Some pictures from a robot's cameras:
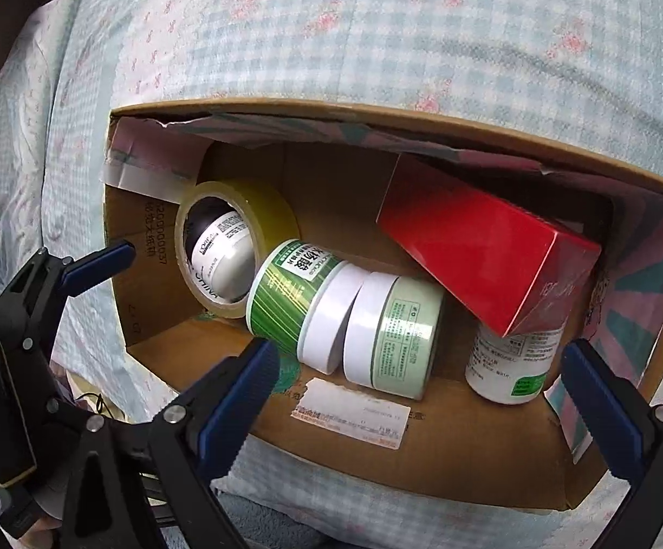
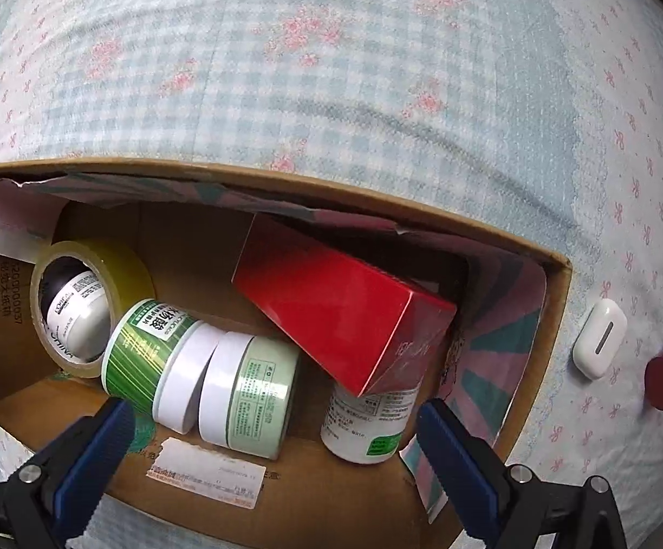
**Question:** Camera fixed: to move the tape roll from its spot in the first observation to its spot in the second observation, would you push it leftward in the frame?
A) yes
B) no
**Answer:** A

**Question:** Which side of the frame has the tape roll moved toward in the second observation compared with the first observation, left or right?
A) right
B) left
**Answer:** B

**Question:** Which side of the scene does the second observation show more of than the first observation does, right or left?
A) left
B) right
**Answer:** B

